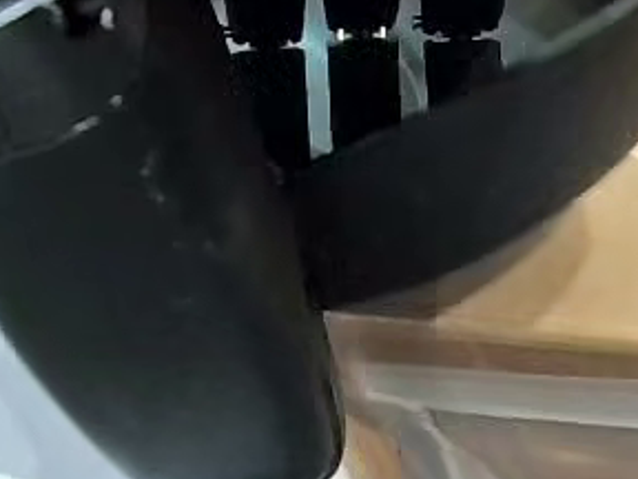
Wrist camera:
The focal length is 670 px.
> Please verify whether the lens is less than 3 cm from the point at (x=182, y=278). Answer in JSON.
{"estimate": false}
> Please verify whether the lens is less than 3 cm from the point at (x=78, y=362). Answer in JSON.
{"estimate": false}
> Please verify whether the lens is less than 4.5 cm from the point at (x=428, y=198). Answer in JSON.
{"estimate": false}
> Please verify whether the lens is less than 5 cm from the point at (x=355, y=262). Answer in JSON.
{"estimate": false}
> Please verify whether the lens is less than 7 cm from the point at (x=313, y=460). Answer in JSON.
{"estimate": false}
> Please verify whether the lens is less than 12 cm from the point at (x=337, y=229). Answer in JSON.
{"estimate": true}
